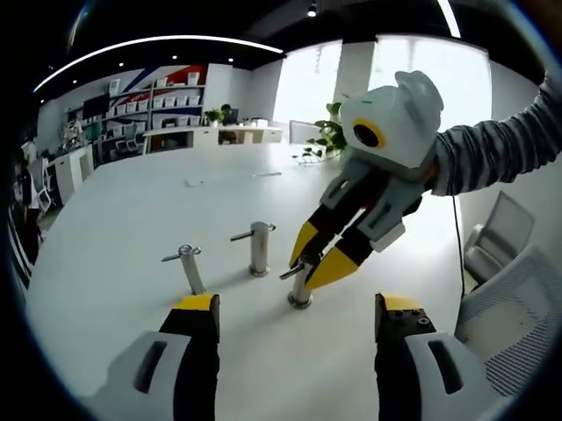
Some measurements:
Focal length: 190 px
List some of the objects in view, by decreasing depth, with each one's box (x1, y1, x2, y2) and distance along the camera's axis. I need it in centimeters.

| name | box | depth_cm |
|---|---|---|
| white storage bin | [189, 116, 200, 126] | 404.7 |
| white storage bin | [178, 116, 189, 126] | 386.4 |
| white storage bin | [187, 72, 199, 86] | 349.9 |
| white storage bin | [165, 96, 176, 108] | 337.3 |
| green potted plant | [205, 109, 224, 127] | 275.9 |
| white desk | [143, 125, 283, 154] | 236.9 |

